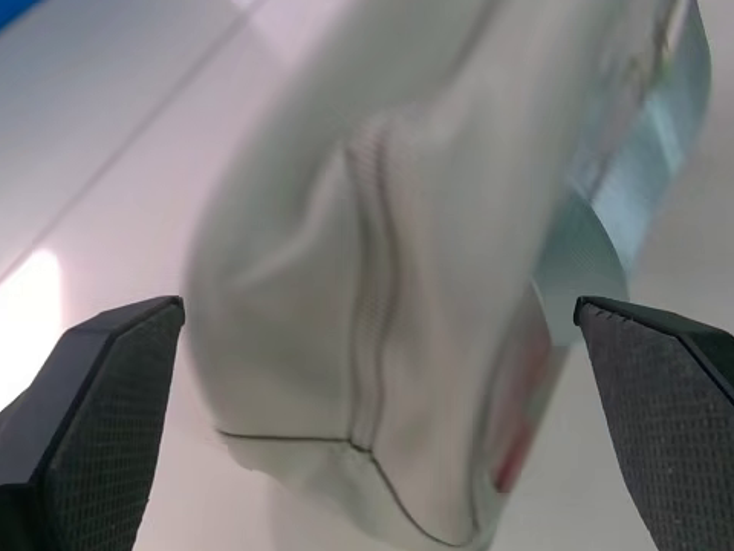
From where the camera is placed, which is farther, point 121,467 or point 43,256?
point 43,256

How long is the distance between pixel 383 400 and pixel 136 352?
64mm

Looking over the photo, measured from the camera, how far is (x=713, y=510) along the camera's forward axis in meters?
0.071

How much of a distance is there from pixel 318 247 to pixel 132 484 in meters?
0.051

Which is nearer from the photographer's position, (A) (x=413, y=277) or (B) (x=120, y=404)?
(B) (x=120, y=404)

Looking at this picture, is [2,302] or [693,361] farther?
[2,302]

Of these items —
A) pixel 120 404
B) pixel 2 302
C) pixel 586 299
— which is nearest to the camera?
pixel 120 404

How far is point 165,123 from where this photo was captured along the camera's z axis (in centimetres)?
35.0

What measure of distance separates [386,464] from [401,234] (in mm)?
63

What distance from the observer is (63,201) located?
32.2cm

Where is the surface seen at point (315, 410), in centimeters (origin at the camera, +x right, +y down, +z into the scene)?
(-1.1, 3.0, 13.4)

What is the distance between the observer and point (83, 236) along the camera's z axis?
307 millimetres

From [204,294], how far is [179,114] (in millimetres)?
273

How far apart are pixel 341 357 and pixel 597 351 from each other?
1.92 inches

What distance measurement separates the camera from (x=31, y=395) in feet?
0.213

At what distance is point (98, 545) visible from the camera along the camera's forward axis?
66 mm

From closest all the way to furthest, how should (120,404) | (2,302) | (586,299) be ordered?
1. (120,404)
2. (586,299)
3. (2,302)

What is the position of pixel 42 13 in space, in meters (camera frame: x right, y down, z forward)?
(-0.240, -0.195, 0.428)

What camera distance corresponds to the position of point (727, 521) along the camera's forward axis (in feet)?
0.226

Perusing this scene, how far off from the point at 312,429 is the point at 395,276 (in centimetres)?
4.7

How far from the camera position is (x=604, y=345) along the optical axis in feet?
0.328

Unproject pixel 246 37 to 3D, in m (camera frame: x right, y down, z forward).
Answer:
(-0.078, -0.155, 0.389)

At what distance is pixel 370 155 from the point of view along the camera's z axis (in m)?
0.107
